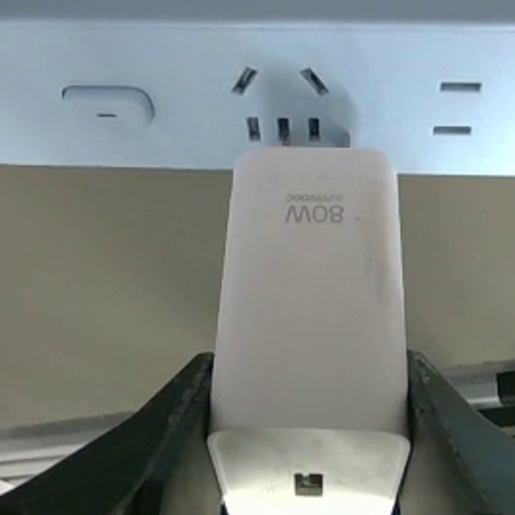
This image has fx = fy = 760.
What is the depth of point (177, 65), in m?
0.143
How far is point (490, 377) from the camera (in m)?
0.353
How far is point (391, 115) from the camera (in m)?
0.151
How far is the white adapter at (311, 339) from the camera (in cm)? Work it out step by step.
Physical span ≈ 3.0 cm
Edge pixels: (216, 339), (405, 339)
Span in the image = 405 - 216 = 189 px
Distance from the camera = focal length × physical span / span in the image = 760 × 3.0 / 189 = 12.1 cm
